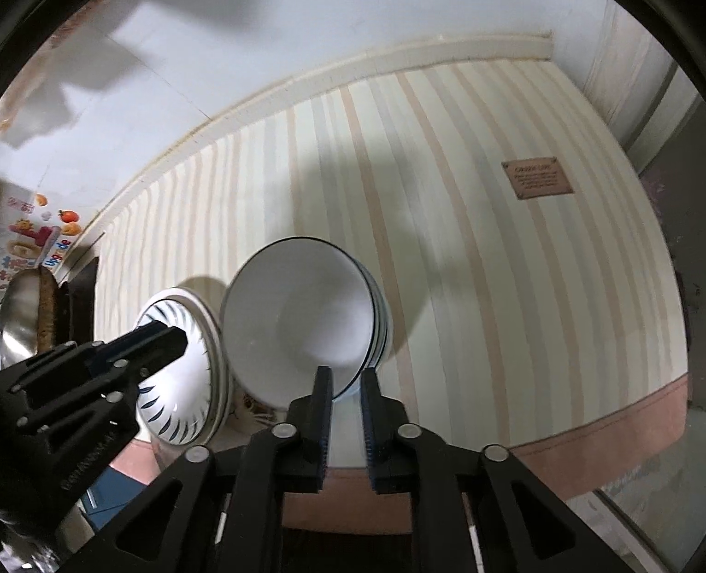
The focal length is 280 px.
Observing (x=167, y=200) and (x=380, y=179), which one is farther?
(x=167, y=200)

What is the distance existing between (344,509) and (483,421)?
0.162 metres

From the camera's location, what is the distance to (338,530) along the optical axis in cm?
21.8

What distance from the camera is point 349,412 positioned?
24.5cm

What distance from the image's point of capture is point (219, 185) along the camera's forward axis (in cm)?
35.3

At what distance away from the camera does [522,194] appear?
234 mm

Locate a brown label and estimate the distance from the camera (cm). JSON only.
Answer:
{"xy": [537, 178], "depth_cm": 23.2}

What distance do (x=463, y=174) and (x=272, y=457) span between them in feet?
0.925

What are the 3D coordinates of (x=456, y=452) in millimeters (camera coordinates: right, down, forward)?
(30, 46, 67)

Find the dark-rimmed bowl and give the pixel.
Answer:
[300,322]

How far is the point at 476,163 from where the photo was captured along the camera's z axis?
25.4 centimetres

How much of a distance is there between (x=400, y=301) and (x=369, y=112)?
231 millimetres

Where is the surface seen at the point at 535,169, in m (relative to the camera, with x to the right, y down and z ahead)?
(0.189, -0.124, 0.234)

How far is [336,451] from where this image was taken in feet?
0.789

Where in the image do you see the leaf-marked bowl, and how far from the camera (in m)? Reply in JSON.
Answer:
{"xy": [181, 395], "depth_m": 0.277}

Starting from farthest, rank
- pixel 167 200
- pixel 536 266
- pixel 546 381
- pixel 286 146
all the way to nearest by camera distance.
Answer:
1. pixel 167 200
2. pixel 286 146
3. pixel 536 266
4. pixel 546 381

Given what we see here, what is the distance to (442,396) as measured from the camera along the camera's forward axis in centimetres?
22.5

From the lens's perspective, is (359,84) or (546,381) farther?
(359,84)

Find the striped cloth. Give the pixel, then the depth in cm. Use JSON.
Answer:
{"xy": [484, 266], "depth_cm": 23.5}

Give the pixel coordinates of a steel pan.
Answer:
(20, 322)

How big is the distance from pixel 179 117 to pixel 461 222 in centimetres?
41.3

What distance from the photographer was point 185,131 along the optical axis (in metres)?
0.345
